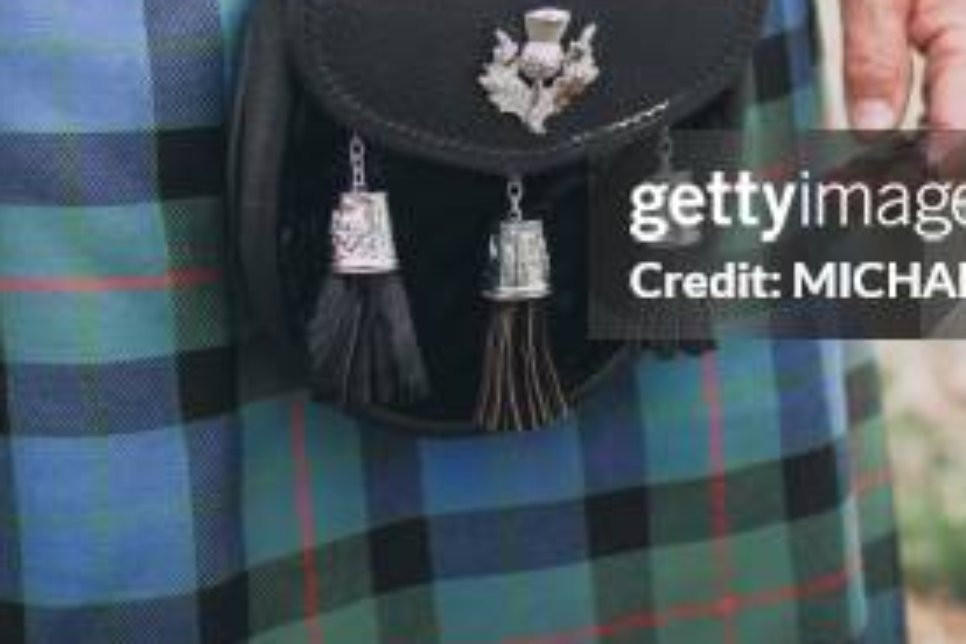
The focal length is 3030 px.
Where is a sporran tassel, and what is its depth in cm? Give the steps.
Position in the image: (365, 306)
Opposite edges: (355, 138), (369, 404)
Size in the image = √((369 − 355)² + (404 − 138)²) = 266 px
True size ≈ 10.9 cm
Distance from the camera = focal length × true size ÷ size in the image = 3030 × 10.9 ÷ 266 = 124.2 cm
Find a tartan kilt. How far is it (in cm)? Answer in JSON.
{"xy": [127, 257], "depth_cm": 125.1}
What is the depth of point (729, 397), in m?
1.387
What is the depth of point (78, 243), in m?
1.248
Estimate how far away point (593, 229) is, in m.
1.316
